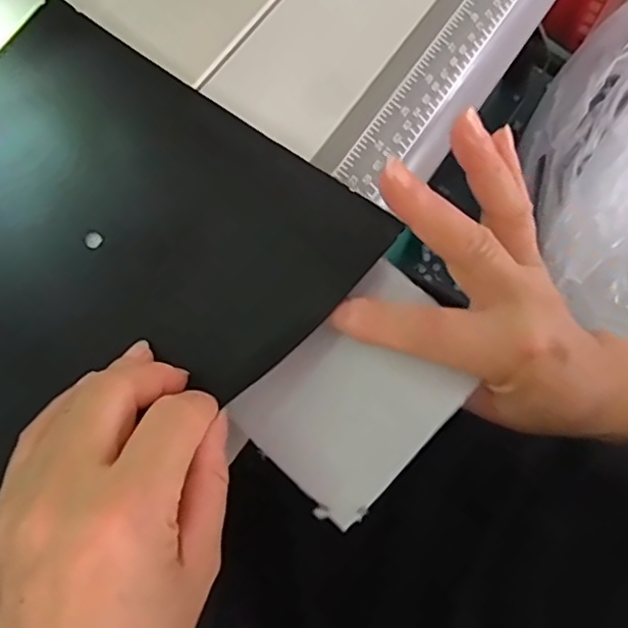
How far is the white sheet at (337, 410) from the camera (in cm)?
25.0
